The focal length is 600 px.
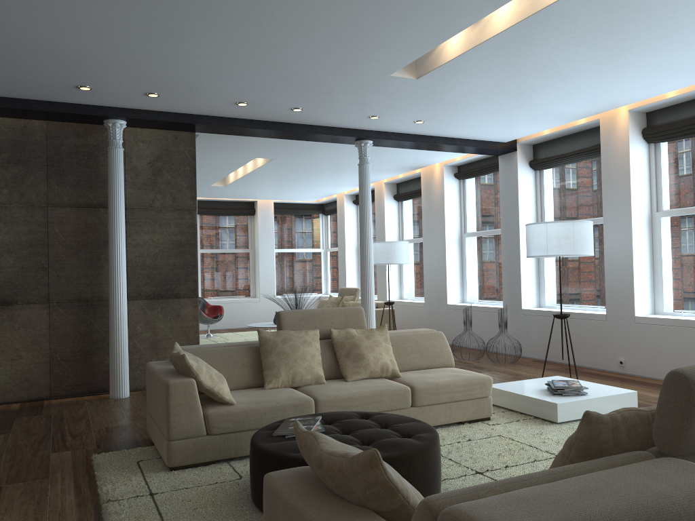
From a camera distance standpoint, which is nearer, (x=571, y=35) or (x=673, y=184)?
(x=571, y=35)

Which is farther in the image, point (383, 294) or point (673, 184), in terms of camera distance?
point (383, 294)

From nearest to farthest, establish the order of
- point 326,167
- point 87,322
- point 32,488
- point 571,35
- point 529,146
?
point 32,488
point 571,35
point 87,322
point 529,146
point 326,167

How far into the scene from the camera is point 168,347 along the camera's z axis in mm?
6743

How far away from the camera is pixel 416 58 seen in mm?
4970

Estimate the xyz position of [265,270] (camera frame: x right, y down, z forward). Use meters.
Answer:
(-1.96, 0.23, 14.31)

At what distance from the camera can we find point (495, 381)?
21.8 feet

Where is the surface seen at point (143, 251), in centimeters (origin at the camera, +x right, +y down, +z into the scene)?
(-225, -10, 665)

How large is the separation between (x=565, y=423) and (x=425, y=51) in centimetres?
314

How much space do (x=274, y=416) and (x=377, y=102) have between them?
3.54 metres

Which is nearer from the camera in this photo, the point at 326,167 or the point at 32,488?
the point at 32,488

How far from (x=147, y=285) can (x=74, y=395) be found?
1.36 metres

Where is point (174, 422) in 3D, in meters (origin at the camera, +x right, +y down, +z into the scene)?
(-1.09, 1.02, 3.78)

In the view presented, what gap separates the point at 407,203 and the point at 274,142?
4.43 metres

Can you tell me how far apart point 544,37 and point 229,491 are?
3889mm

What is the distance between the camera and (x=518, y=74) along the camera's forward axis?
17.9 feet

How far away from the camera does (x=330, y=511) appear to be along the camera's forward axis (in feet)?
5.44

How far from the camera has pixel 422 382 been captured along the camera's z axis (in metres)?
4.65

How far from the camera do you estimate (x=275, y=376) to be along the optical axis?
14.7 ft

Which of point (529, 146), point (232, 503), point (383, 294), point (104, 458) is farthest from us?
point (383, 294)

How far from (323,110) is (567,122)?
3.04 metres

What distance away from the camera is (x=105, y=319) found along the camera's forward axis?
647 centimetres

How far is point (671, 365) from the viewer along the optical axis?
250 inches
